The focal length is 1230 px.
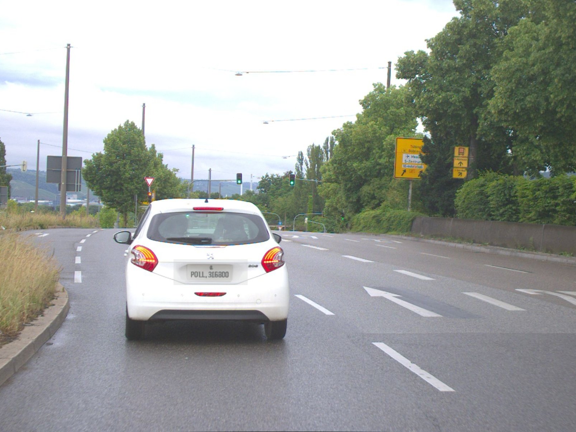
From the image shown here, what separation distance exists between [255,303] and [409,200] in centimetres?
5598

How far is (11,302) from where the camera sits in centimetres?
1199

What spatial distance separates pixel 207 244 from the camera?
38.6ft

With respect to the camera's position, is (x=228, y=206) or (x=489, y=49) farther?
(x=489, y=49)

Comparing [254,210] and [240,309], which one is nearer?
[240,309]

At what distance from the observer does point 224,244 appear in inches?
465

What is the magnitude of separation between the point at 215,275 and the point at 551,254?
26644 millimetres

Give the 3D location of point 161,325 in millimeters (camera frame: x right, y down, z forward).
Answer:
(-1203, 1039, 11718)

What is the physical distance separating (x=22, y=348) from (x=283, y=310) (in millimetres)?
2487

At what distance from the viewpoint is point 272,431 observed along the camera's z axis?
8258mm

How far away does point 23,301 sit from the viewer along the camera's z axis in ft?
42.3

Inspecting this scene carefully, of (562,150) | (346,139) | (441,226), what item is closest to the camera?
(562,150)

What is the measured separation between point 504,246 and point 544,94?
5.21 m

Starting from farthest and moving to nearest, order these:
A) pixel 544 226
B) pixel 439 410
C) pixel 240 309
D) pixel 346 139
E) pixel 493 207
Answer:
pixel 346 139 → pixel 493 207 → pixel 544 226 → pixel 240 309 → pixel 439 410

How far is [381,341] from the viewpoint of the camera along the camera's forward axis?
13.3m

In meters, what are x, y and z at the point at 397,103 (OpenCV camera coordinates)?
(7.03, -7.16, 78.88)

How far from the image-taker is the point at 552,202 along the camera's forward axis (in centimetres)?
3888

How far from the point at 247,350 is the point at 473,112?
37.2m

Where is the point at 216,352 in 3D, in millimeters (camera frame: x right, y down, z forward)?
(-693, 1319, 12024)

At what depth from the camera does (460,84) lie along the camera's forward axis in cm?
4856

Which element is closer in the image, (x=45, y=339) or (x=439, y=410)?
(x=439, y=410)

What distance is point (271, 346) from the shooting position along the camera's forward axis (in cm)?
1270

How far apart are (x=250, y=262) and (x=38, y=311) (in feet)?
8.23
